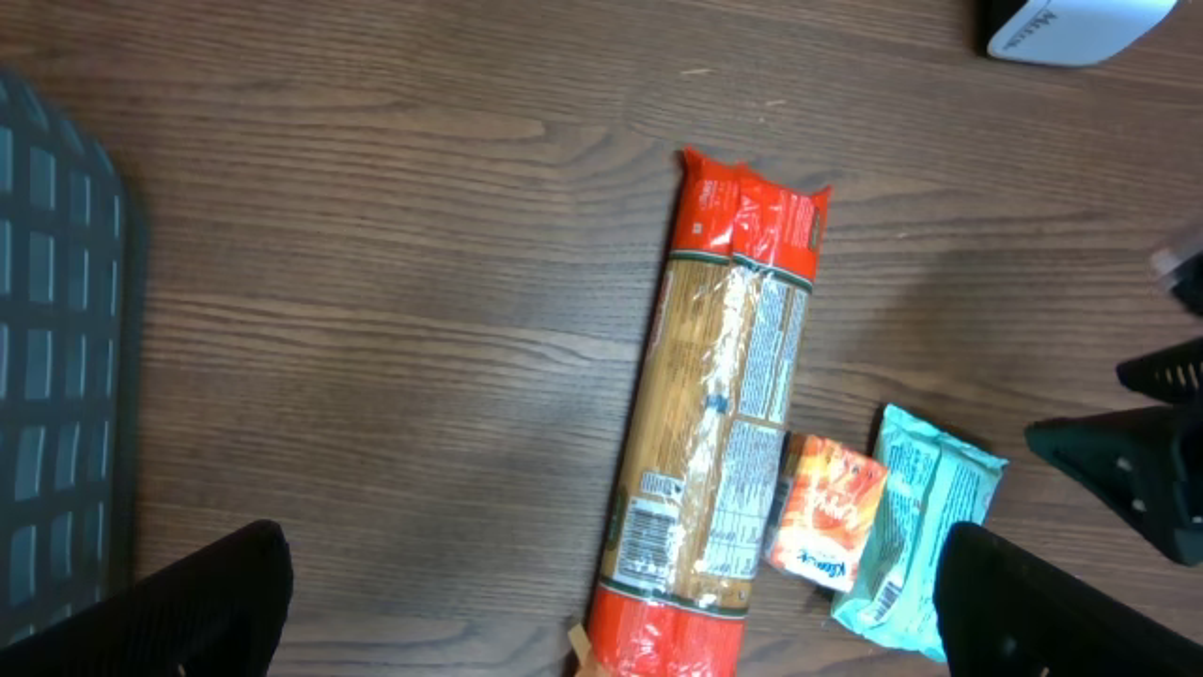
**Question:** If the packet seen at (833, 480) slid into the barcode seen at (649, 527), which way would the barcode seen at (649, 527) get knocked from the camera's view, left or right?
**Answer:** left

**Question:** For the grey grid seen at (61, 187) to have a larger x coordinate than the packet seen at (833, 480), which way must the x-axis increase across the image: right or left?
**Answer:** left

**Question:** After a pan to centre the grey grid seen at (61, 187) that stops halfway, on which side of centre does the grey grid seen at (61, 187) remain, right or left?
**Answer:** left

**Question:** Ranking the objects by how close they appear to the image's bottom edge, closest first, does the grey grid seen at (61, 187) rank above the barcode seen at (649, 527)?
**Answer:** no

**Question:** Which would need a smaller patch of clear table to be put down, the packet seen at (833, 480) or the barcode seen at (649, 527)?
**Answer:** the barcode

**Question:** Which of the barcode seen at (649, 527) or the packet seen at (833, 480) could be photographed in full against the smaller backdrop?
**Answer:** the barcode

